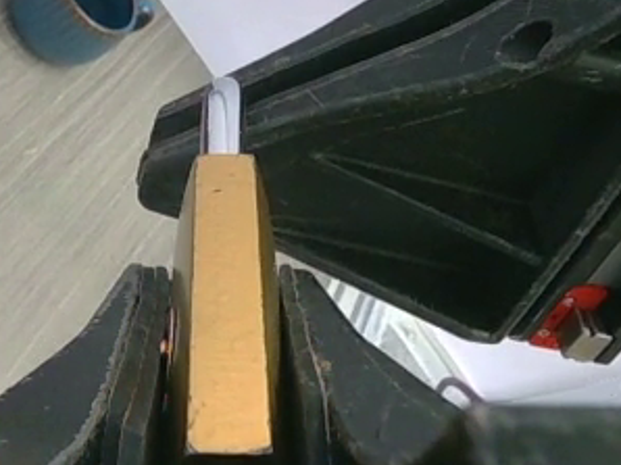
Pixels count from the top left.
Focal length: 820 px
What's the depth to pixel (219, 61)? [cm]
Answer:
76.7 cm
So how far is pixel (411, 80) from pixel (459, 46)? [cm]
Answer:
1.0 cm
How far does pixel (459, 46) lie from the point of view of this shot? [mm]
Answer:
137 mm
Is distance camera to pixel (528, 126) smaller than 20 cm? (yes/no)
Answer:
Yes
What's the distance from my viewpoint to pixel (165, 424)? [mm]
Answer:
101 mm
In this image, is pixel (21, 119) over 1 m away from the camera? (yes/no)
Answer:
No
